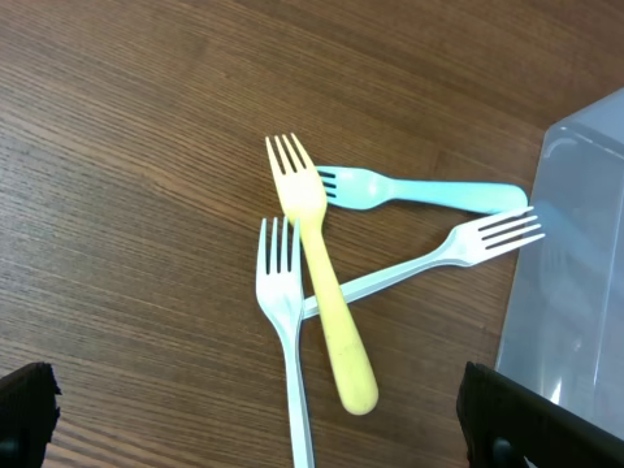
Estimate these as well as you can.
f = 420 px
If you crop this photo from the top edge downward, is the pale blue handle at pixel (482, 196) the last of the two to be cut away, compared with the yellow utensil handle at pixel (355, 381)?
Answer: no
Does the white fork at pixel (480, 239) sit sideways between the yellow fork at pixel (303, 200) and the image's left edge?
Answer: no
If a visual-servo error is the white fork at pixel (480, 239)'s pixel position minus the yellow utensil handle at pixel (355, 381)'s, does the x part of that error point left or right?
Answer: right
